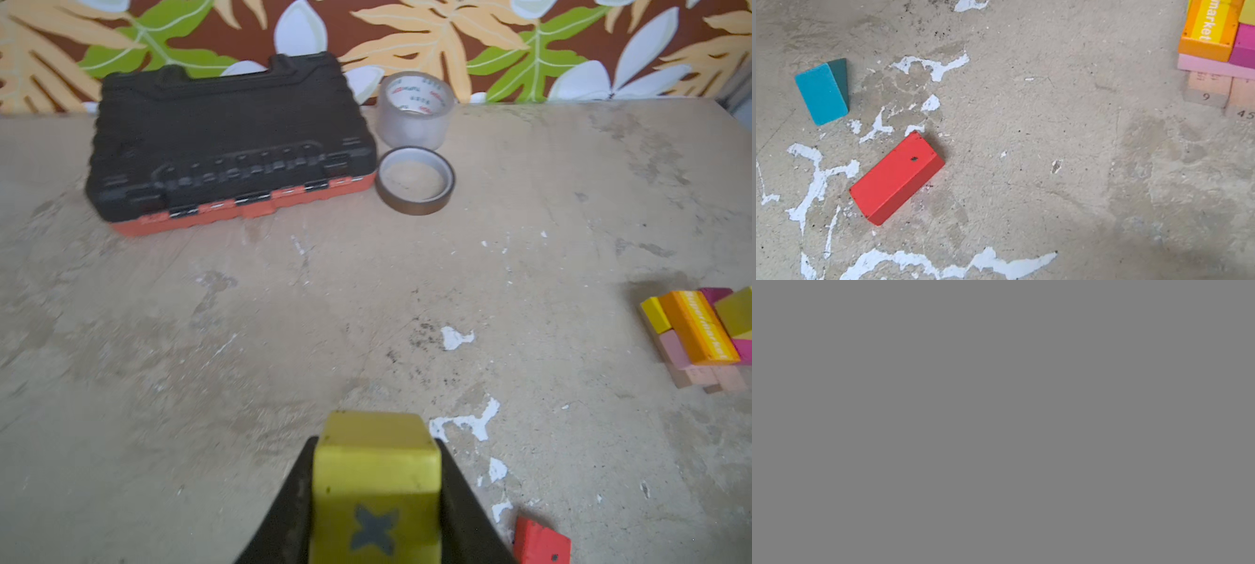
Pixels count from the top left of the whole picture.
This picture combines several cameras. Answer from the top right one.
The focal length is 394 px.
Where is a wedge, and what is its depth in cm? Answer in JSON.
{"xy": [824, 89], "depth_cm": 31.3}
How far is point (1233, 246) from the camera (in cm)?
21.4
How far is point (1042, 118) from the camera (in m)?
0.277
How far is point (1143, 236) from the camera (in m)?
0.227
